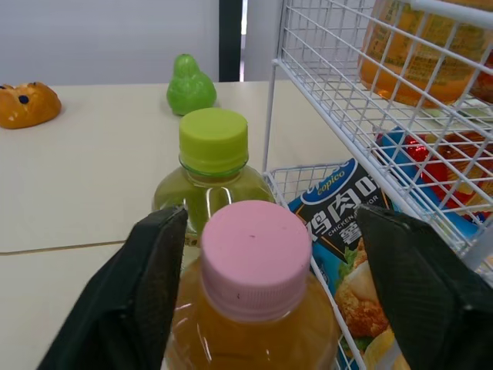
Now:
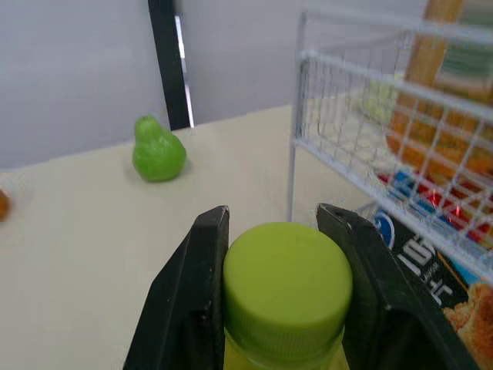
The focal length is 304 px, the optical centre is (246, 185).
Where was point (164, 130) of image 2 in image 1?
[201, 71]
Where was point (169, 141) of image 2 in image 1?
[201, 80]
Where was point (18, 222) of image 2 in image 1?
[63, 124]
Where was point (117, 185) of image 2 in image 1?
[149, 112]
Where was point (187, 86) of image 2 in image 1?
[241, 41]
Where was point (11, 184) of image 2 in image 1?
[67, 96]
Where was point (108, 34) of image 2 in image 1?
out of view
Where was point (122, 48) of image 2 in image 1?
out of view
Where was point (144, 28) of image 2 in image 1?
out of view
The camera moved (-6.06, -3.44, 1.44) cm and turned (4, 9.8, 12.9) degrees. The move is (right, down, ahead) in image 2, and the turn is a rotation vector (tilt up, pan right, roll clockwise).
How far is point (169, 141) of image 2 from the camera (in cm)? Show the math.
Same point in image 1: (201, 80)
Lens distortion: small
Corrected for the turn = (201, 80) rotated by (-4, -9.8, -12.9) degrees = (127, 118)
Shift in x = 127 - 169 = -42 px
Pixels from centre = 127 - 246 = -119 px
Depth = (focal length * move right - pixels from centre * move ahead) / shift = (304 * (-6.06) - (-119) * 1.44) / (-42) = (-1842.24 - (-171.36)) / (-42) = -1670.88 / (-42) = 39.8 cm
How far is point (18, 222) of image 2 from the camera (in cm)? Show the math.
Same point in image 1: (63, 124)
Lens distortion: small
Corrected for the turn = (63, 124) rotated by (-4, -9.8, -12.9) degrees = (-23, 193)
Shift in x = -23 - 18 = -41 px
Pixels from centre = -23 - 246 = -269 px
Depth = (focal length * move right - pixels from centre * move ahead) / shift = (304 * (-6.06) - (-269) * 1.44) / (-41) = (-1842.24 - (-387.36)) / (-41) = -1454.88 / (-41) = 35.5 cm
